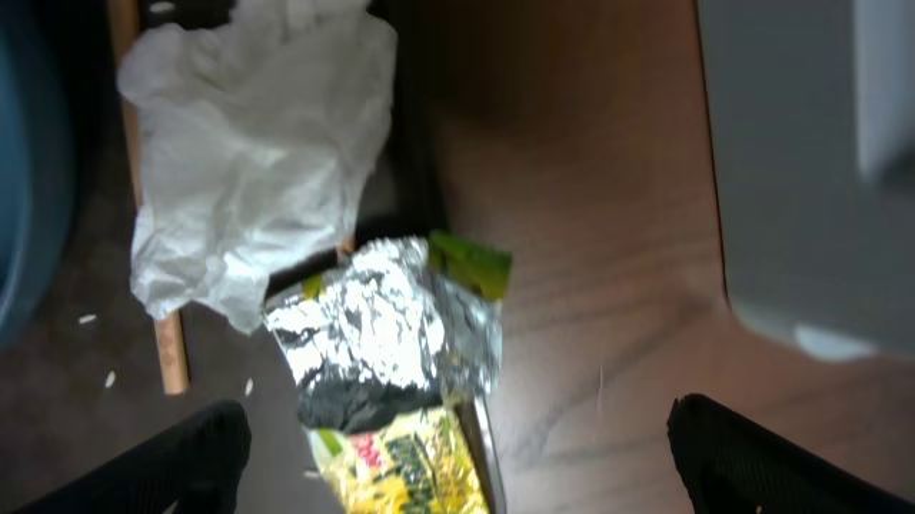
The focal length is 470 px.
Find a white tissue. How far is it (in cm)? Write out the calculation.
Position in the image: (259, 93)
Opposite edges: (142, 166), (373, 166)
Size in pixels = 373 − 142 = 231 px
Real size ≈ 6.6 cm
Distance = focal length × real size ÷ size in pixels = 470 × 6.6 ÷ 231 = 13.4 cm
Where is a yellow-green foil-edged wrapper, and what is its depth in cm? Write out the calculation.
Position in the image: (398, 470)
Opposite edges: (330, 483), (470, 458)
Size in pixels = √((470 − 330)² + (483 − 458)²) = 142 px
Real size ≈ 5.5 cm
Distance = focal length × real size ÷ size in pixels = 470 × 5.5 ÷ 142 = 18.2 cm
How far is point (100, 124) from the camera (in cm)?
15.0
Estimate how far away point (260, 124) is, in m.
0.132
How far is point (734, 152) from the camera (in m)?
0.171
